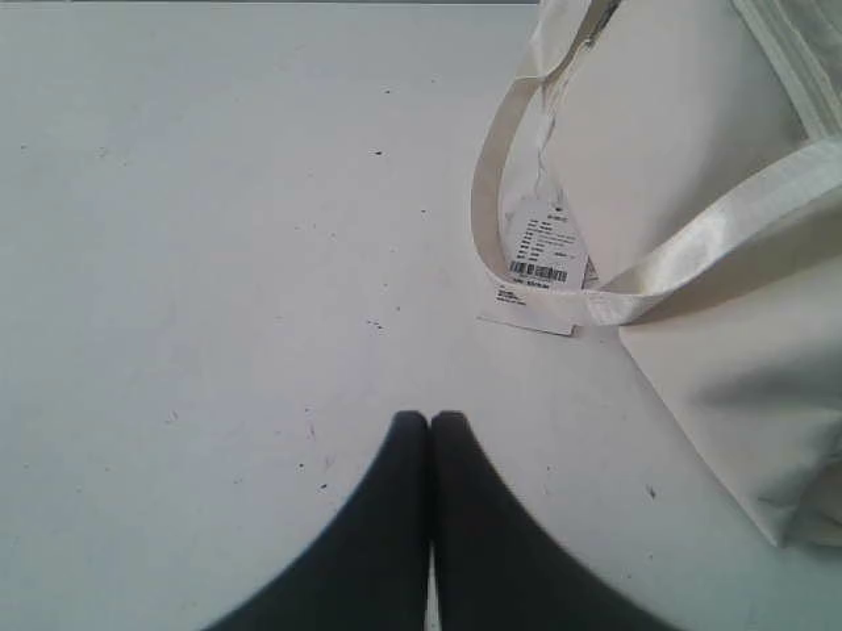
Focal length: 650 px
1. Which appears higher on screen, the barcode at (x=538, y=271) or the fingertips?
The barcode at (x=538, y=271) is higher in the picture.
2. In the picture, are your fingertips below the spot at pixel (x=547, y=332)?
Yes.
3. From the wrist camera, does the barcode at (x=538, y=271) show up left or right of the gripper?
Right, judging by the image.
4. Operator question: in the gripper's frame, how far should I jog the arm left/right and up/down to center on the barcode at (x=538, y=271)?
Go 6.5 centimeters to the right and 4.7 centimeters down.
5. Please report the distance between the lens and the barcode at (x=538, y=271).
Estimated at 36.0 centimeters.
